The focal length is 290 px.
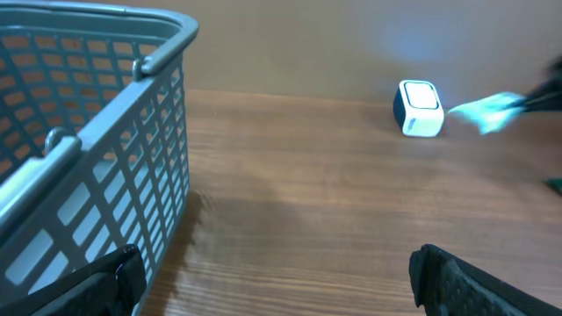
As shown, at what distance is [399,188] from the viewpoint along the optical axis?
20.97 inches

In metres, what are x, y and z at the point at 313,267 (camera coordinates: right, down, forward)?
(0.045, 0.153, 0.401)

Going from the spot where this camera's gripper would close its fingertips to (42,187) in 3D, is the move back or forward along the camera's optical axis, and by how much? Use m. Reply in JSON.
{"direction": "forward", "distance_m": 0.042}

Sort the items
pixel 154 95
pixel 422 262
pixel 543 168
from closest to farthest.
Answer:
pixel 422 262
pixel 154 95
pixel 543 168

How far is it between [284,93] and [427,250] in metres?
0.709

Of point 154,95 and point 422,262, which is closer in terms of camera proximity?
point 422,262

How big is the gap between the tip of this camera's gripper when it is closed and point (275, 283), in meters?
0.315

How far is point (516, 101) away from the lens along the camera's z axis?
0.463 m

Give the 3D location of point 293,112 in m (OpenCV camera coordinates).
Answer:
(0.029, -0.114, 0.710)

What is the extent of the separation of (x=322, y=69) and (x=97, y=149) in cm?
62.5

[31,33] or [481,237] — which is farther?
[481,237]

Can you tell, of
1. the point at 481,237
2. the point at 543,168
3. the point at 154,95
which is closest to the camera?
the point at 154,95

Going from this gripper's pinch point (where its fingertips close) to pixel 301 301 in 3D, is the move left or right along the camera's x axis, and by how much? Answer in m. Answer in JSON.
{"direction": "right", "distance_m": 0.026}

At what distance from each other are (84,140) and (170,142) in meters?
0.167

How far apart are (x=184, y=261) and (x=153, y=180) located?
155mm

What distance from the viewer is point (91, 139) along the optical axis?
0.178 metres

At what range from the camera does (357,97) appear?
767 millimetres

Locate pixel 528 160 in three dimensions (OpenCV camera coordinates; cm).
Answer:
(54.2, 0.3, 62.1)

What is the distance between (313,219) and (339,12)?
465 mm

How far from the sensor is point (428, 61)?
696 mm

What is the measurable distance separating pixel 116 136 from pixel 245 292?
0.263 meters

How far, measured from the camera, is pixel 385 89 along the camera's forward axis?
750 mm

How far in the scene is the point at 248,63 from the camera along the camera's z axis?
0.722 metres

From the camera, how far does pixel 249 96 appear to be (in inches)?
29.80

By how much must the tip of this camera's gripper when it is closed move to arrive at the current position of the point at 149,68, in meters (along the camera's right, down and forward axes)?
(-0.110, -0.110, 0.142)

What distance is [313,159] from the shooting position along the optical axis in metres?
0.580

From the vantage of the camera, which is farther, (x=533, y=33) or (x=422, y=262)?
(x=533, y=33)
